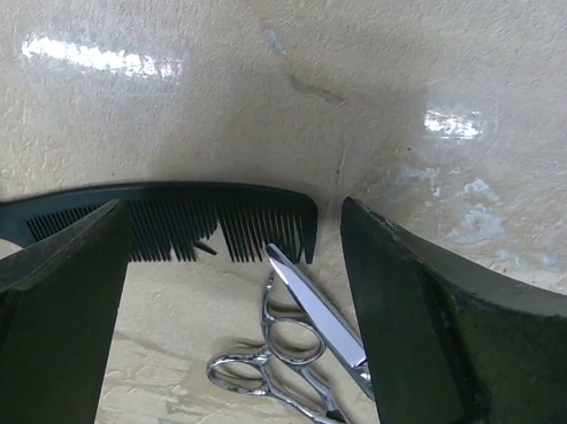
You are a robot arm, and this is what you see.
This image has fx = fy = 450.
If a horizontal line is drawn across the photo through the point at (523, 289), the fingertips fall above it.
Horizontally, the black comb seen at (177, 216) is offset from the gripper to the left.
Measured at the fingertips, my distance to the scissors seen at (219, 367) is 4 inches.
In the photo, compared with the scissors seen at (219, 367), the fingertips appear higher.
